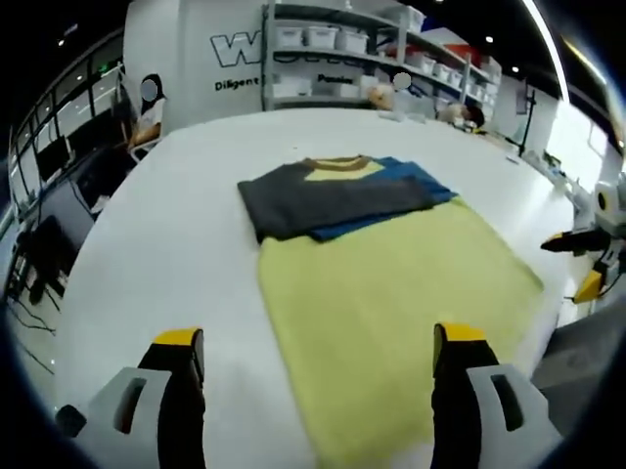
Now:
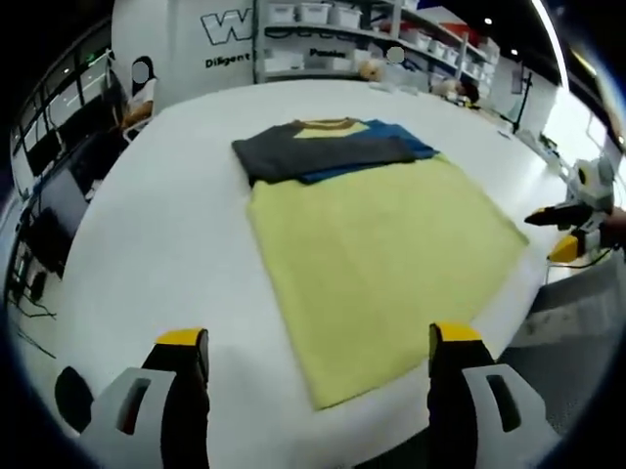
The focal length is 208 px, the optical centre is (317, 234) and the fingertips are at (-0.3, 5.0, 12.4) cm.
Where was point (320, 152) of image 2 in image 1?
[333, 201]
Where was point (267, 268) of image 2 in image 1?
[276, 336]
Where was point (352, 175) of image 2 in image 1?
[368, 228]
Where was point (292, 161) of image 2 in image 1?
[304, 213]
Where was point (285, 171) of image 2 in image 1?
[296, 226]
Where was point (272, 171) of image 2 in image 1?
[282, 226]
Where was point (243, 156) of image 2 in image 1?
[250, 205]
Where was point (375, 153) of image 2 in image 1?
[391, 200]
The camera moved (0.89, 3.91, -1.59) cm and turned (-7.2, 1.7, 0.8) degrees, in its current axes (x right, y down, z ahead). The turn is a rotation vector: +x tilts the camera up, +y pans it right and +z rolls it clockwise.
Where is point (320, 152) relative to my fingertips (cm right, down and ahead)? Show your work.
In image 1: (333, 201)
Lens distortion: too large to triangulate
Depth ≈ 29.2 cm
Right of the camera ≈ 0.4 cm
Down from the camera ≈ -12.0 cm
Offset = (right, down, depth) − fingertips = (0.4, -12.0, 29.2) − (-0.3, 5.0, 12.4) = (0.7, -17.0, 16.8) cm
Would the fingertips close on that exact spot? no
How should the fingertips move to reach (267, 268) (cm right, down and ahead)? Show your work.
In image 1: (276, 336)
Lens distortion: too large to triangulate
Depth ≈ 17.4 cm
Right of the camera = (x − centre x) × depth / focal length = (267 − 317) × 17.4 / 208 = -4.2 cm
Down from the camera = (y − centre y) × depth / focal length = (268 − 234) × 17.4 / 208 = 2.8 cm
Offset = (right, down, depth) − fingertips = (-4.2, 2.8, 17.4) − (-0.3, 5.0, 12.4) = (-3.9, -2.2, 5.0) cm
Would the fingertips close on that exact spot? no
